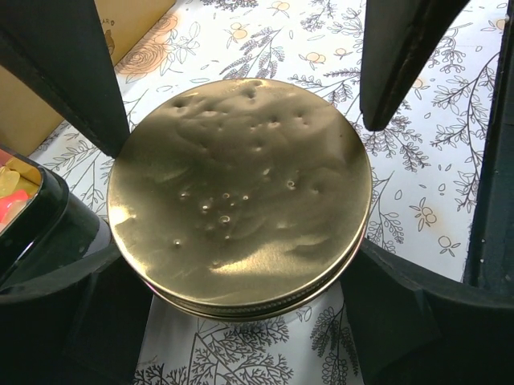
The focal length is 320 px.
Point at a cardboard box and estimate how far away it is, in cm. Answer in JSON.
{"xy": [27, 119], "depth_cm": 18.3}
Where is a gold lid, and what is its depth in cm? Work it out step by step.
Position in the image: (239, 196)
Opposite edges: (117, 244), (363, 148)
Size in pixels = sqrt((363 - 117)^2 + (244 - 148)^2) = 264 px
Physical size: about 7.7 cm
Distance = focal length * physical size / size in pixels = 320 * 7.7 / 264 = 9.3 cm
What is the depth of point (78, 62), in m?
0.086
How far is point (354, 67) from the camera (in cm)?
21.2
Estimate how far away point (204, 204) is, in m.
0.091
